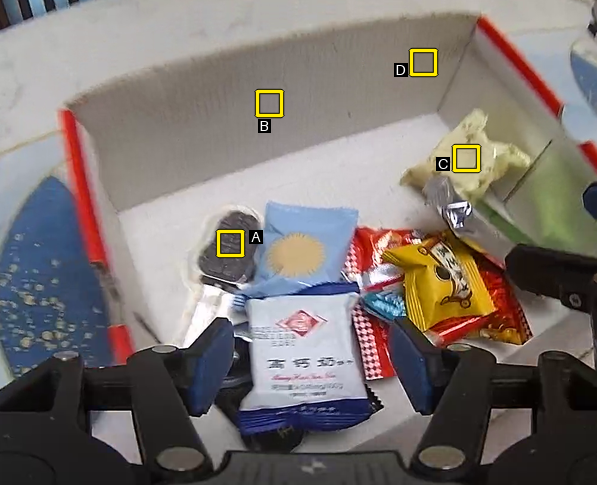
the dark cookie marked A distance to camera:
28 centimetres
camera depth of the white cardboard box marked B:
27 centimetres
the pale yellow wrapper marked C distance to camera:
28 centimetres
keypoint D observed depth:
29 centimetres
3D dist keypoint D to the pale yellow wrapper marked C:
8 centimetres
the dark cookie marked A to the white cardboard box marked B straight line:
9 centimetres
